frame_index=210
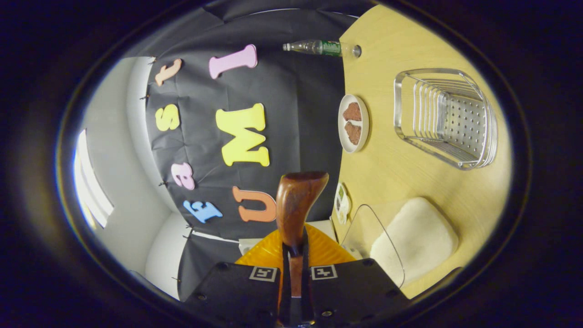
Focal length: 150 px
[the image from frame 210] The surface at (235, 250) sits 91.6 cm from the camera.
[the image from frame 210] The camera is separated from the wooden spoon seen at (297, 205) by 8.6 cm.
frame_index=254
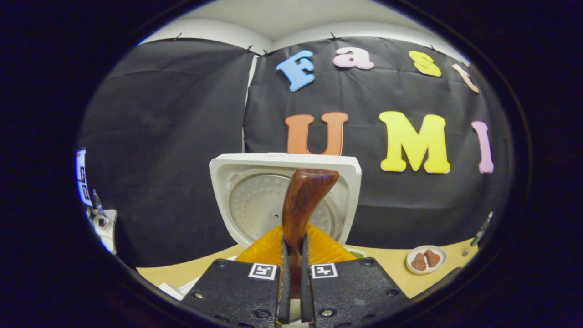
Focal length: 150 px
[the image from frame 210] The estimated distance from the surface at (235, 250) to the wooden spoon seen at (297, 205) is 118.7 cm.
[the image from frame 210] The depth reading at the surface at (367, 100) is 34.0 cm.
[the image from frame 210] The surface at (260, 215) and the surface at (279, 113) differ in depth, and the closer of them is the surface at (279, 113).
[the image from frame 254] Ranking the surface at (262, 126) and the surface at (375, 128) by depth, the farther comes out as the surface at (262, 126).
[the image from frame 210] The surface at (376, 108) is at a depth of 30.3 cm.
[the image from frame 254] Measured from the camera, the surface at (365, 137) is 54.3 cm away.
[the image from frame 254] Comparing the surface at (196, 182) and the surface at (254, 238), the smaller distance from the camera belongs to the surface at (254, 238).
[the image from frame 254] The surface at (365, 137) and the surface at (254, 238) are 57.0 cm apart.
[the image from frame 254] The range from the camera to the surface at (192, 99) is 52.6 cm.
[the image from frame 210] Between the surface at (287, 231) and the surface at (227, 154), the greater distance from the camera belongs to the surface at (227, 154).
